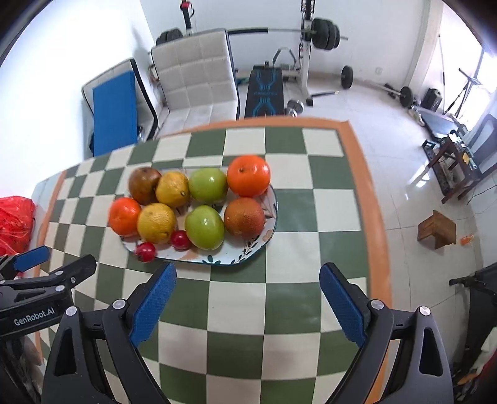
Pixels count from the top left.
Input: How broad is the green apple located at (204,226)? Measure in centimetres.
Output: I'd estimate 5.2 cm.
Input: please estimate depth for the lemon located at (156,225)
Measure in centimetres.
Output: 24.5 cm, roughly.
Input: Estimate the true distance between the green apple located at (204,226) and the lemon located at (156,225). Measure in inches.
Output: It comes to 2.8 in.
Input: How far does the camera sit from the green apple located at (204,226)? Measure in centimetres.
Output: Estimated at 24.3 cm.
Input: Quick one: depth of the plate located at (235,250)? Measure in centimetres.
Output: Maybe 26.8 cm.
